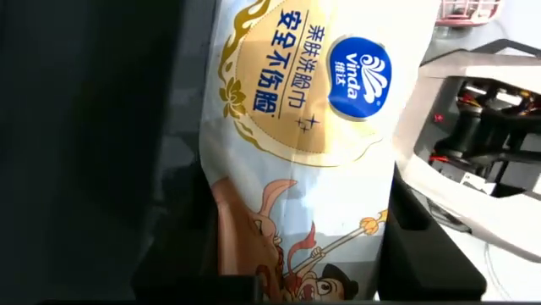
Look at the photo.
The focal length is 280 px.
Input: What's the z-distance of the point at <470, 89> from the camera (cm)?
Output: I'd estimate 86.3 centimetres.
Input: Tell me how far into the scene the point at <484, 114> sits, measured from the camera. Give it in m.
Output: I'd estimate 0.845 metres.
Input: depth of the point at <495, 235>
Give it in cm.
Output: 79.2 centimetres.
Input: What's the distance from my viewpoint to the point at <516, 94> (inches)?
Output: Depth: 33.6 inches.
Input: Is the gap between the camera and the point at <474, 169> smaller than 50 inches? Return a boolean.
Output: True
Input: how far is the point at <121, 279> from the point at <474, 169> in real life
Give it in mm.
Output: Best guess: 962 millimetres.
